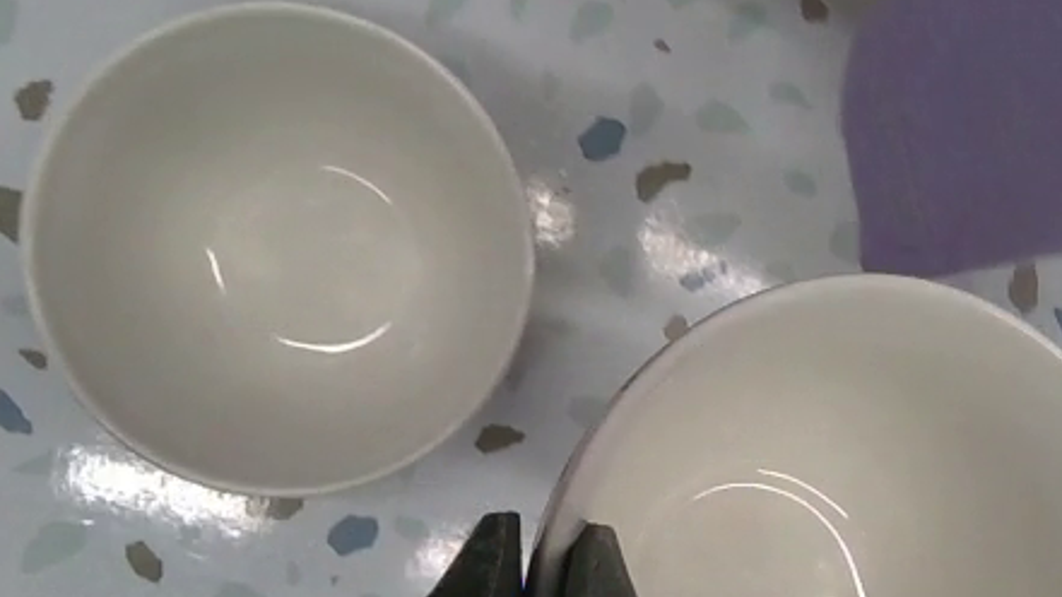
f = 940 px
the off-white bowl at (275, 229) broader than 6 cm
yes
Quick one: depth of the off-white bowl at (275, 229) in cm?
25.9
